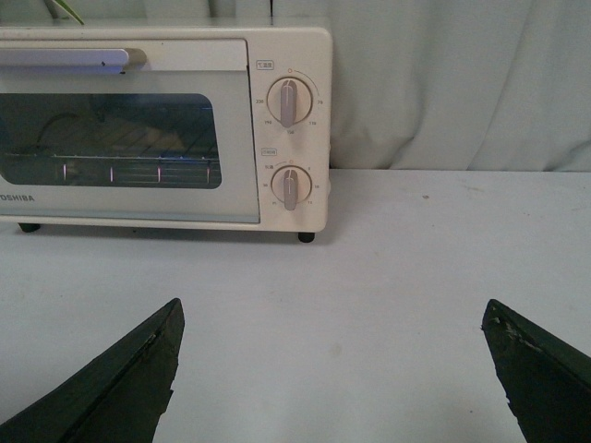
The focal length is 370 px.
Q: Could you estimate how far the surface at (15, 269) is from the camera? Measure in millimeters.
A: 361 millimeters.
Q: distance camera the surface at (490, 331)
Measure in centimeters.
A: 9.6 centimeters.
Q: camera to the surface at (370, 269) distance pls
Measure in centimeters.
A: 35.6 centimeters.
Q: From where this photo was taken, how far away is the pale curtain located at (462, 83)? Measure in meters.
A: 0.467 meters.
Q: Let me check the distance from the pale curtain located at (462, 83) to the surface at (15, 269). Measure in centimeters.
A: 55.1 centimeters.
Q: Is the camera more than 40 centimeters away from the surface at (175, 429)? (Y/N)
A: N.
